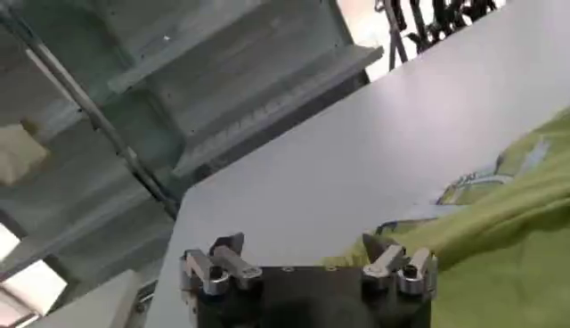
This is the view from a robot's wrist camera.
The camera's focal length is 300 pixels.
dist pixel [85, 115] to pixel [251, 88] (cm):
70.0
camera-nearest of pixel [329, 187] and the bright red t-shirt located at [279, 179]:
Not visible
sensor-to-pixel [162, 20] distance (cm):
125.0
